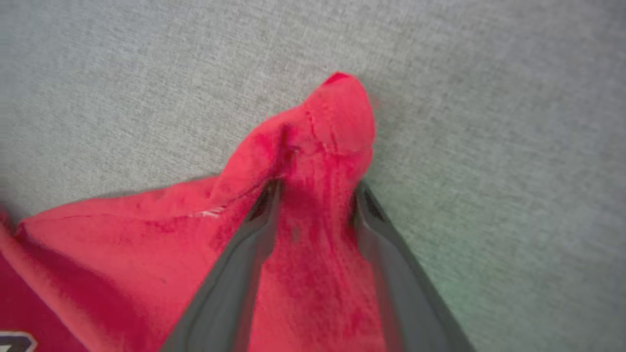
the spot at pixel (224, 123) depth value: 101 mm
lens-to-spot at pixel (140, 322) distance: 124 mm
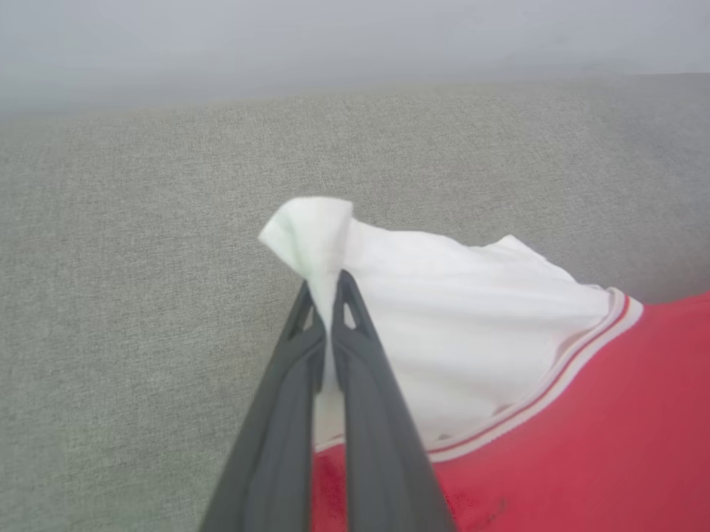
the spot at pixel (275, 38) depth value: 407 mm
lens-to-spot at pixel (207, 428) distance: 188 mm
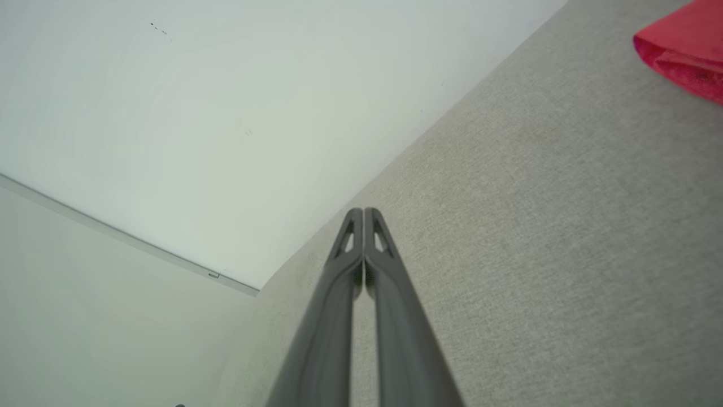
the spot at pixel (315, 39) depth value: 551 mm
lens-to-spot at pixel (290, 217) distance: 850 mm
